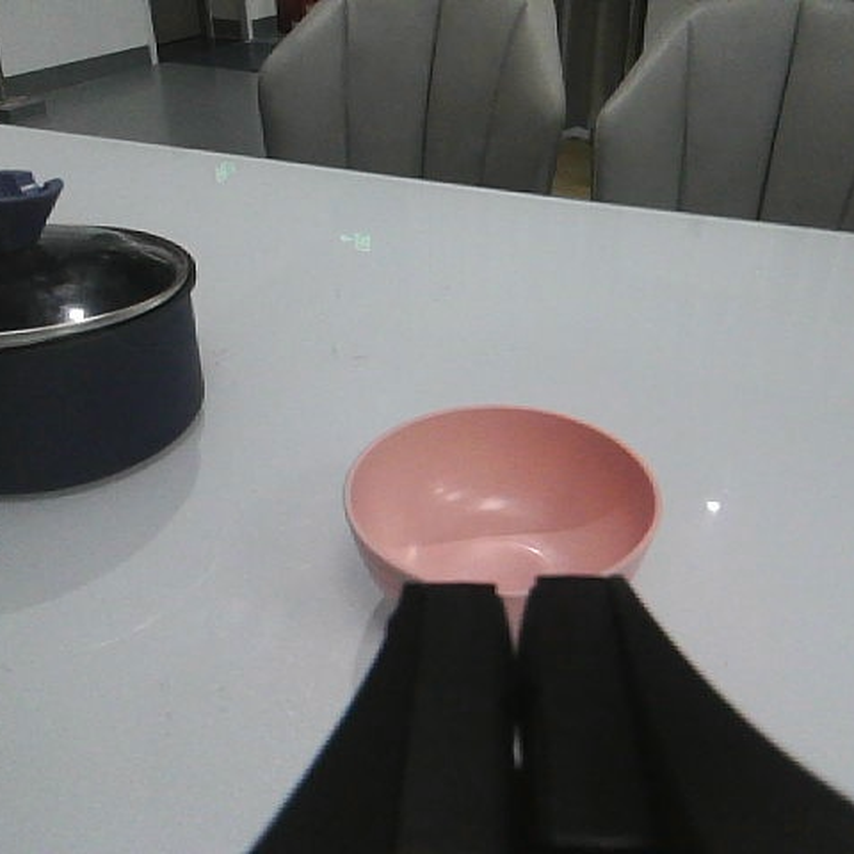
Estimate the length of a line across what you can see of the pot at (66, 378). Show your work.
True size ~ 14.4 cm
Edge pixels: (66, 226), (66, 486)
Apparent size = 486 - 226 = 260 px
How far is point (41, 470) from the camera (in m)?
0.44
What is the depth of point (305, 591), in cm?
40.1
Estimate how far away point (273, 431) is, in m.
0.51
